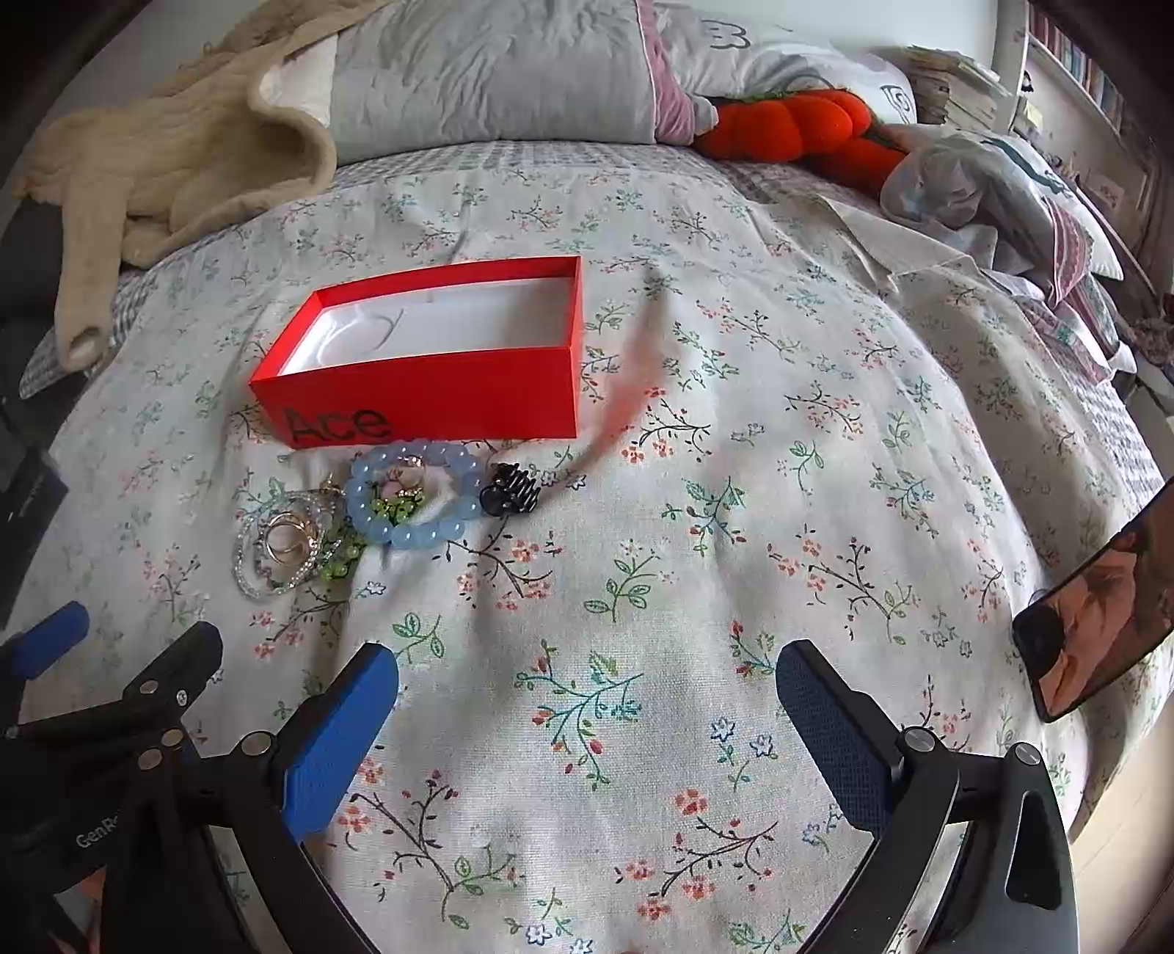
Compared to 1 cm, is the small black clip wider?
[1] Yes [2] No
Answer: [1] Yes
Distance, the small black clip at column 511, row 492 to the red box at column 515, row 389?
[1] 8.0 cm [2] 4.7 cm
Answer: [2] 4.7 cm
